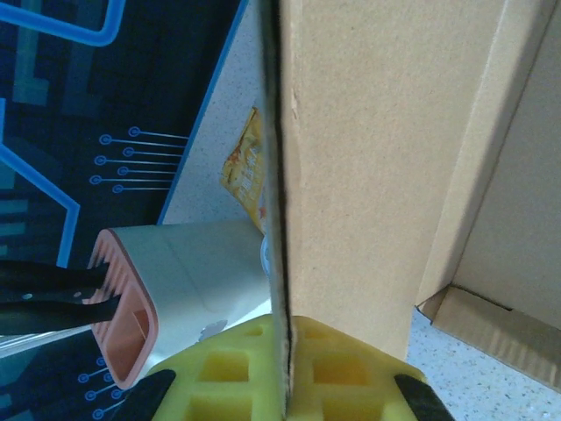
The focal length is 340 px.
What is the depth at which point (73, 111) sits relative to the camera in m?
0.449

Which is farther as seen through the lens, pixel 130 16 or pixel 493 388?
pixel 130 16

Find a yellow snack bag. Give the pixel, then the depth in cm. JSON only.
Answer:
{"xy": [248, 171], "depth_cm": 43.9}

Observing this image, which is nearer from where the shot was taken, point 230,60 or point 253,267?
point 253,267

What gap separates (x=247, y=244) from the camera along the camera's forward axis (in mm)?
432

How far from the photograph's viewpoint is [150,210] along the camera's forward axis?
0.655 meters

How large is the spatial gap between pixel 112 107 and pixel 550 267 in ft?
1.734

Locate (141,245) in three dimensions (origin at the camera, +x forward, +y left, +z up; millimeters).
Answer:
(338, 138, -35)

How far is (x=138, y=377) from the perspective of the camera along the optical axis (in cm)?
32.3

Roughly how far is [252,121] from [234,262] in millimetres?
178

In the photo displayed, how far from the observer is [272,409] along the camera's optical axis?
0.054 m

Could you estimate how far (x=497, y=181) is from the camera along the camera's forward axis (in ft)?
0.876

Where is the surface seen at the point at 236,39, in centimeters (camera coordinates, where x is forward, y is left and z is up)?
(48.4, 6.3, 24.2)

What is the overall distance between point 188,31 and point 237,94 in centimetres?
10.9

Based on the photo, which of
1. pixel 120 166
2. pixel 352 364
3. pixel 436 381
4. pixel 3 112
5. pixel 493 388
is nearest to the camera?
pixel 352 364

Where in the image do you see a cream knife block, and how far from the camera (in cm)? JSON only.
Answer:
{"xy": [175, 289], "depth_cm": 31.8}

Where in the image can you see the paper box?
[377,149]

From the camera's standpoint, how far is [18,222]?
50.1cm

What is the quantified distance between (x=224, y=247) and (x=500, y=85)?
0.306 m

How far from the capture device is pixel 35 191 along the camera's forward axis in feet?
1.597
